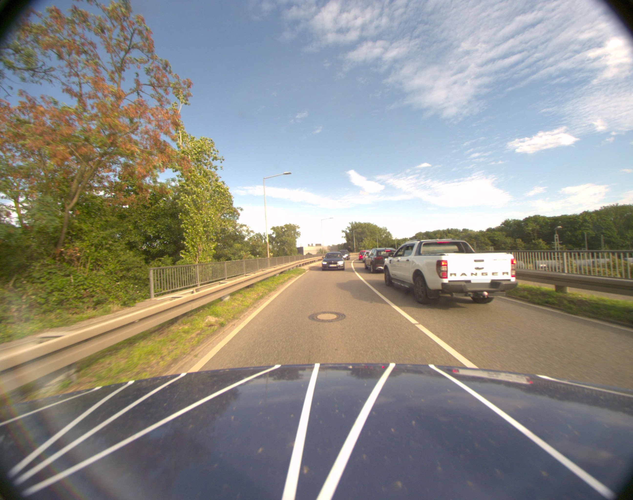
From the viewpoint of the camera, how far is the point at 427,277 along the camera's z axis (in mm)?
5612

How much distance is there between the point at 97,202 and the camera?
7.54 m

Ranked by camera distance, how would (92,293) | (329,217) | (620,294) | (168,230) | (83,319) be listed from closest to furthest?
1. (620,294)
2. (83,319)
3. (92,293)
4. (168,230)
5. (329,217)

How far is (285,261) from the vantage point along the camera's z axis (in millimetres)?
24913

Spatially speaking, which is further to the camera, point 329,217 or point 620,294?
point 329,217

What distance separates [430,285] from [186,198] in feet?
35.8

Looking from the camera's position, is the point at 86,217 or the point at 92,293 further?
the point at 86,217

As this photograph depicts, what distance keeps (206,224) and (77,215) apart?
444 cm

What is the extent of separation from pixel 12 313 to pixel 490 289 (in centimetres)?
1047

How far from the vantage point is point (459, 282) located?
16.2 feet

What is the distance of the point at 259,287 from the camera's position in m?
9.03

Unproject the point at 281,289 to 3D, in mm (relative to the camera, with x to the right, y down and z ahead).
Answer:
(-1575, 1591, 9667)

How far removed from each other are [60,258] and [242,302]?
5160 millimetres

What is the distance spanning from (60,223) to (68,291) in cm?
184

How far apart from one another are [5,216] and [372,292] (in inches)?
383

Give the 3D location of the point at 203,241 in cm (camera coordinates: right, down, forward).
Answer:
(-594, -55, 1156)

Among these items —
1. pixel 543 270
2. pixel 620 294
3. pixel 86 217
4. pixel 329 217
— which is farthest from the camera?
pixel 329 217

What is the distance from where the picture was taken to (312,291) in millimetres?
8918

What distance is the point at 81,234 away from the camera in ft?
22.1

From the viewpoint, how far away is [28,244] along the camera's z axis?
5.77 m

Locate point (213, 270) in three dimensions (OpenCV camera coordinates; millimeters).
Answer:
(-6064, 1068, 12904)

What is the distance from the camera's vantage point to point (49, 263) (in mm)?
6034

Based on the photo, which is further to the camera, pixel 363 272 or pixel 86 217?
pixel 363 272
